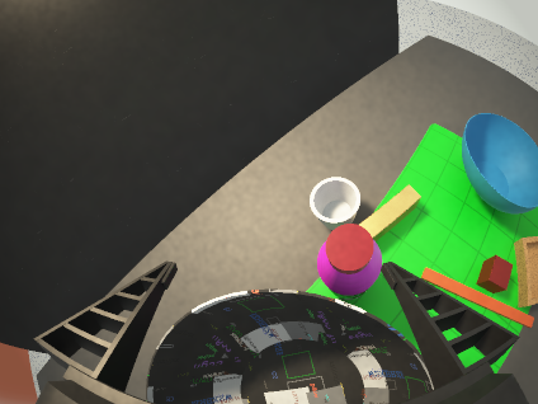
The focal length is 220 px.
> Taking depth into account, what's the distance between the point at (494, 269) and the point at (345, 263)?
8.3 in.
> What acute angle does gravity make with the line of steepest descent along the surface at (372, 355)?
34°.
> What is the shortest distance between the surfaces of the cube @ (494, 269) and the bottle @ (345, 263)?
5.7 in.
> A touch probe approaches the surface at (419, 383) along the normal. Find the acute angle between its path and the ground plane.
13°.
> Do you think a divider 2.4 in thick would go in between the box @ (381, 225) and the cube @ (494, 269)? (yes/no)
Yes.
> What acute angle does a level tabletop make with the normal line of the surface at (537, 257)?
89°.
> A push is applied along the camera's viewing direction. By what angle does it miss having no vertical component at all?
55°.
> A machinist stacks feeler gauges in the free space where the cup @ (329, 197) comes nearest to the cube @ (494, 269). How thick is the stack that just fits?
7.2 in.
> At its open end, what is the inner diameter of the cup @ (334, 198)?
2.0 in.
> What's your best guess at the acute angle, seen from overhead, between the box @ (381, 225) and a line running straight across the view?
28°.
